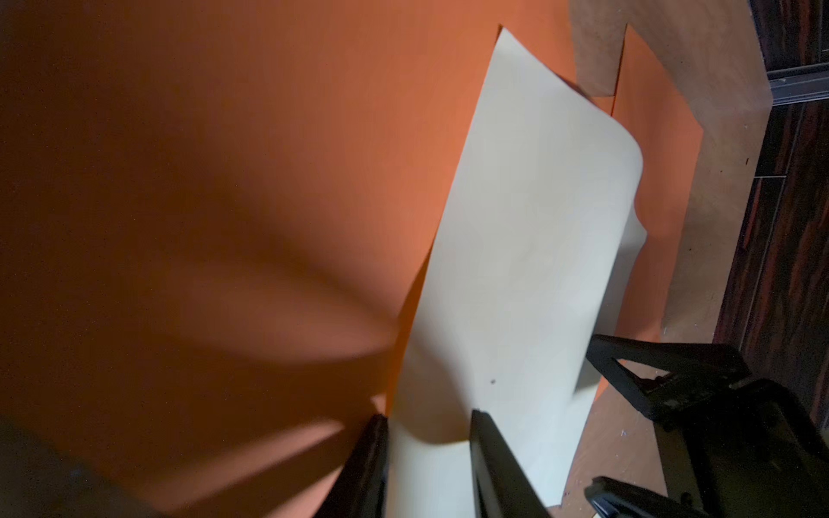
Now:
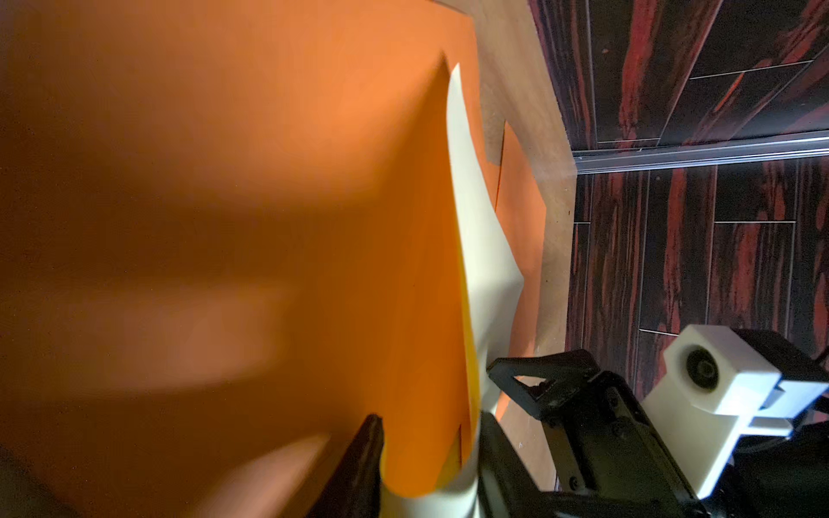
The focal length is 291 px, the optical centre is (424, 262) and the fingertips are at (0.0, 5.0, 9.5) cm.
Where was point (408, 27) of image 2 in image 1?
out of view
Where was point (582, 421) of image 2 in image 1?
[712, 433]
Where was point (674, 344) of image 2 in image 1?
out of view
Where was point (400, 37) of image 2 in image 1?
out of view
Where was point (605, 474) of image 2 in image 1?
[736, 501]
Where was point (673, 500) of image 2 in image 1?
out of view
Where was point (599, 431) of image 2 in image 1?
[737, 450]
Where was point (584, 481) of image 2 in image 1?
[703, 502]
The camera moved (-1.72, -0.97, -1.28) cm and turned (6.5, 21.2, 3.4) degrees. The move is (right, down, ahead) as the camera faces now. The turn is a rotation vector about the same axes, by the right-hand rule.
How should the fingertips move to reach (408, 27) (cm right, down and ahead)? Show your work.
Match in image 1: out of view, so can't triangulate
Estimated depth ≈ 9.7 cm
Right of the camera ≈ -0.6 cm
Down from the camera ≈ -7.3 cm
From the fingertips = (right, down, depth) − fingertips = (-0.6, -7.3, 9.7) − (0.0, 5.0, 9.5) = (-0.6, -12.3, 0.2) cm
Between the fingers? no
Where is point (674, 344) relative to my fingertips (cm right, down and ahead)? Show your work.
Match in image 1: out of view, so can't triangulate
Estimated depth ≈ 16.0 cm
Right of the camera ≈ 13.7 cm
Down from the camera ≈ 4.2 cm
From the fingertips = (right, down, depth) − fingertips = (13.7, 4.2, 16.0) − (0.0, 5.0, 9.5) = (13.7, -0.8, 6.5) cm
Between the fingers? no
